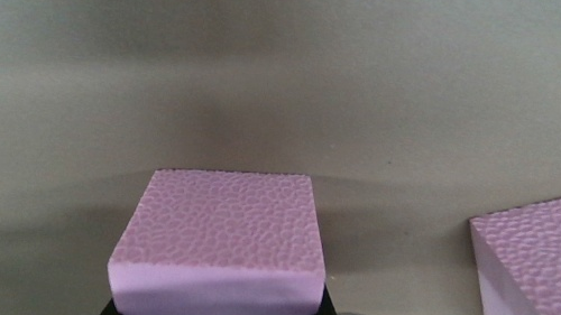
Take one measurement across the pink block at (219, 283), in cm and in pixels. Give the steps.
Actual size: about 5.9 cm
Opposite edges: (110, 283), (323, 283)
Size in the image = 323 - 110 = 213 px
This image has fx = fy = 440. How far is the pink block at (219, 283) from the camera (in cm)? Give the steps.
Distance = focal length * actual size / size in the image = 440 * 5.9 / 213 = 12.2 cm
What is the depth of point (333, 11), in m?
0.146
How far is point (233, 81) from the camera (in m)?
0.156
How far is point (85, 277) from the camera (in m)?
0.190
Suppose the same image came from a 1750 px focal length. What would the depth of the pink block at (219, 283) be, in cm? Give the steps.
Distance = focal length * actual size / size in the image = 1750 * 5.9 / 213 = 48.5 cm
